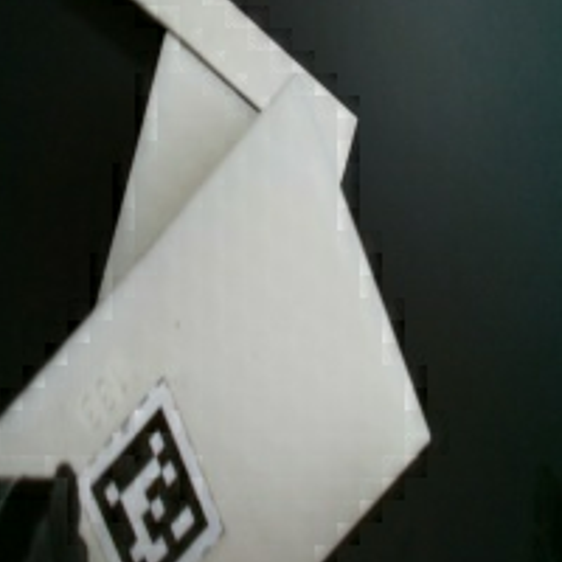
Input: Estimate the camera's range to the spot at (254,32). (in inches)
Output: It's roughly 9.0 in from the lens.
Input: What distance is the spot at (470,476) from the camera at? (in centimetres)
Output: I'd say 29.4 cm.
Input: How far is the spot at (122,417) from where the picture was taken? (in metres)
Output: Somewhere near 0.100 m.
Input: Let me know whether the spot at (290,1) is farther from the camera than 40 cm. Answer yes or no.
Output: No.
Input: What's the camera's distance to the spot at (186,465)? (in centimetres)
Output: That's 10.1 cm.
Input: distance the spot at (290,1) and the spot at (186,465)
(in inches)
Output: Somewhere around 7.7 in.
